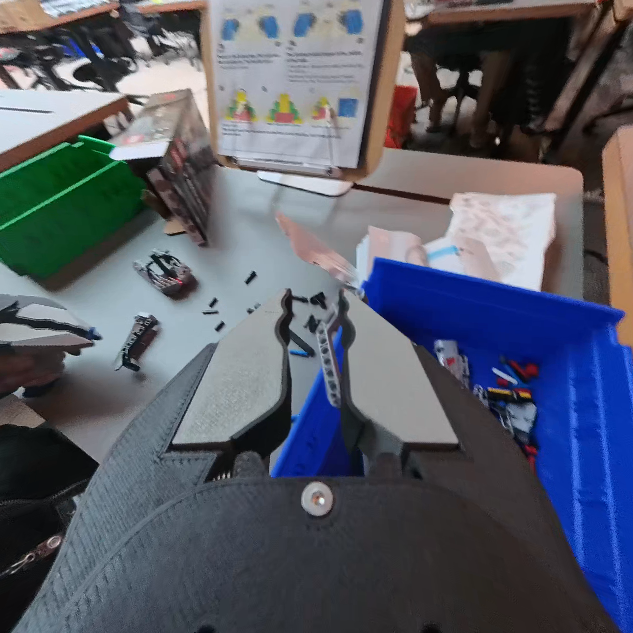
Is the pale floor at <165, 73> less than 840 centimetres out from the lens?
yes
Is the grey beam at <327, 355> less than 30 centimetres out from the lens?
yes
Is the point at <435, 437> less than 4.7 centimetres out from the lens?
no
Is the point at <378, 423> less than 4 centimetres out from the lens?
no
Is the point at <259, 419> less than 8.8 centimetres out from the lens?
yes
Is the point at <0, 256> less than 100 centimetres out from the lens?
yes
